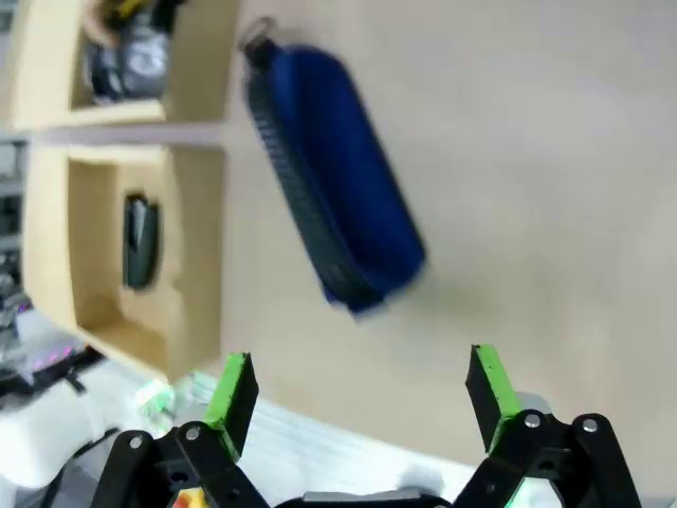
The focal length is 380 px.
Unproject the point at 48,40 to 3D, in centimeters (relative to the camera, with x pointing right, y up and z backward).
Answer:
(-38.1, 29.2, -33.8)

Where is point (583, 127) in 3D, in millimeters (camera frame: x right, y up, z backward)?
(199, 110, -255)

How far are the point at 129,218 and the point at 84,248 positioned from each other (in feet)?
0.265

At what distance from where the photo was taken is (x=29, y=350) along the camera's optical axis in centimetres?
162.1

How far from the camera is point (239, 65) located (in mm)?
353

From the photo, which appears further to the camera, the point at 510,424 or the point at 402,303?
the point at 402,303

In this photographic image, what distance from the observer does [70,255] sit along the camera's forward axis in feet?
1.299

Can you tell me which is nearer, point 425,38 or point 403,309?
point 425,38

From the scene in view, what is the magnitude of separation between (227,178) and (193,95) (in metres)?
0.097

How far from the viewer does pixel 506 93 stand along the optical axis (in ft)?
0.896

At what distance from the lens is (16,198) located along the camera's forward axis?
5.999 ft

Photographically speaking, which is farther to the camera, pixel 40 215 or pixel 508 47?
pixel 40 215

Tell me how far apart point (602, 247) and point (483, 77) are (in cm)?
17.1

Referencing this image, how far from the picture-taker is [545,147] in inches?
10.69

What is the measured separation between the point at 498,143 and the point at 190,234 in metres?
0.287

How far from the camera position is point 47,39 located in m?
0.338

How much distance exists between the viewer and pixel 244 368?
13.0 centimetres
